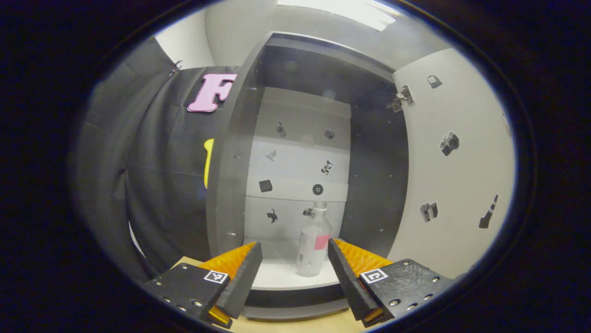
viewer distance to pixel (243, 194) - 0.38 metres
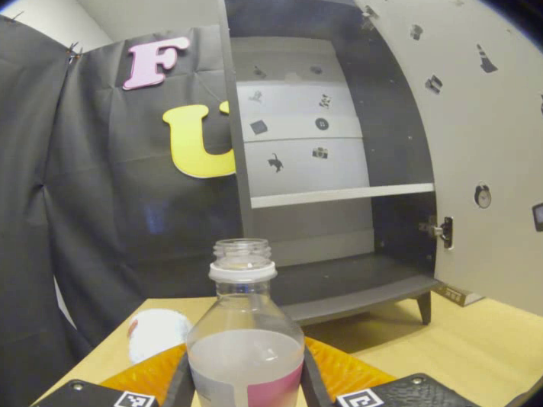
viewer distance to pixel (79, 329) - 0.62 metres
